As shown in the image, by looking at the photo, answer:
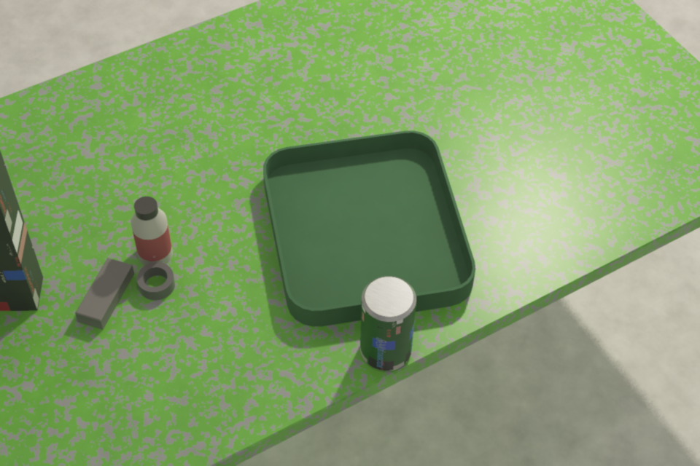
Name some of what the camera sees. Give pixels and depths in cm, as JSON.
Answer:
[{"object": "block", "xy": [104, 293], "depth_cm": 154.0}, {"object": "can", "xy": [387, 322], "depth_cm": 140.7}]

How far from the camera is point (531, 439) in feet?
7.08

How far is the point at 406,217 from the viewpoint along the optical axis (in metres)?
1.65

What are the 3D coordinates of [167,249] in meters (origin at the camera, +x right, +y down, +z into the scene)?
(-0.244, 0.022, 1.580)

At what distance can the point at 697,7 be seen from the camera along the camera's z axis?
9.440 ft

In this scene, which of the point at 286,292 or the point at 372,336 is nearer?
the point at 372,336

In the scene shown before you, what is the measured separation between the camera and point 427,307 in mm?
1552

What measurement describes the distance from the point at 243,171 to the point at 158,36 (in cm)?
119.8

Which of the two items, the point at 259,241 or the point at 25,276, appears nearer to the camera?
the point at 25,276

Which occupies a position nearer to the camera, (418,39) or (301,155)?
(301,155)

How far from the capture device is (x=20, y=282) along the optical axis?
4.915 ft

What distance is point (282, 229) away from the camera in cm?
163.2

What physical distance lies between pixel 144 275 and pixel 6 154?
31.9 cm

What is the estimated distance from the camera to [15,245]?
1.44 m

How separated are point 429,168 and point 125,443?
586 millimetres

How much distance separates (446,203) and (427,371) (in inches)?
25.82

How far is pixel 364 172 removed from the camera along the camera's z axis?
5.569ft

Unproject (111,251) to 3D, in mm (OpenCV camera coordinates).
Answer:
(-324, 25, 1610)
